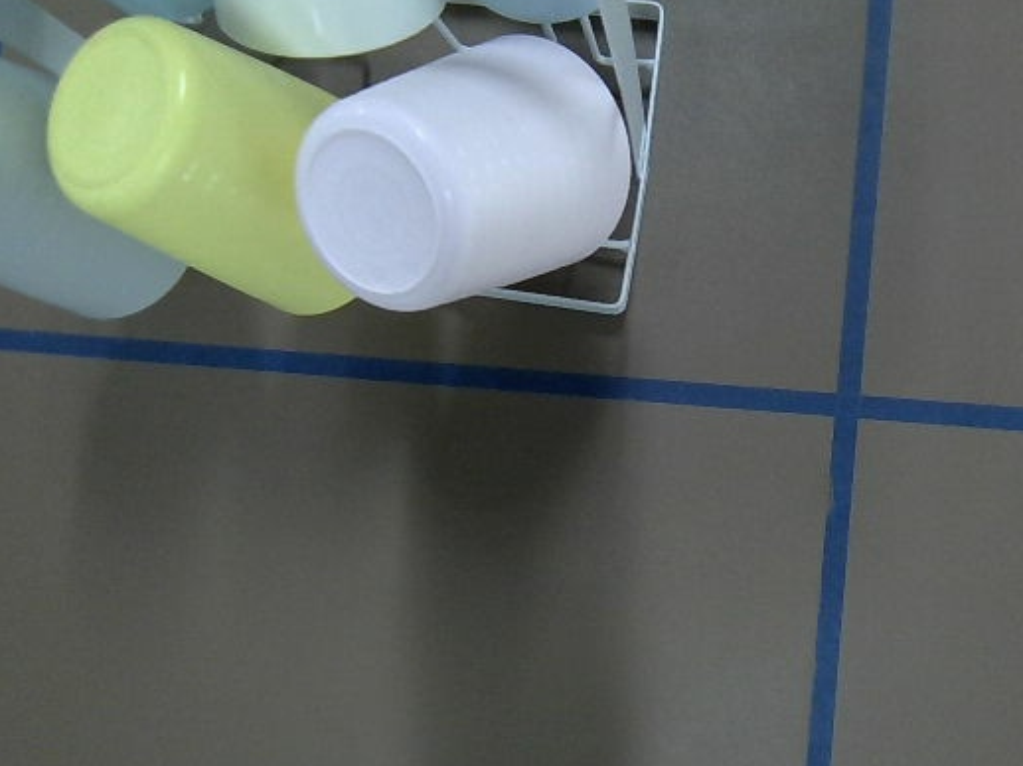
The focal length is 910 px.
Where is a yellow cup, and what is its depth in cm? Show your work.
Position in the image: (178, 131)
Edge pixels: (172, 256), (267, 65)
Span in pixels = √((267 − 172)² + (256 − 65)²) = 213 px
Real span ≈ 6.1 cm
Distance = focal length × real span / span in pixels = 910 × 6.1 / 213 = 26.1 cm
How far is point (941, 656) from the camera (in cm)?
37.5
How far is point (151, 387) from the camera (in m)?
0.40
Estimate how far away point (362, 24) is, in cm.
28.2
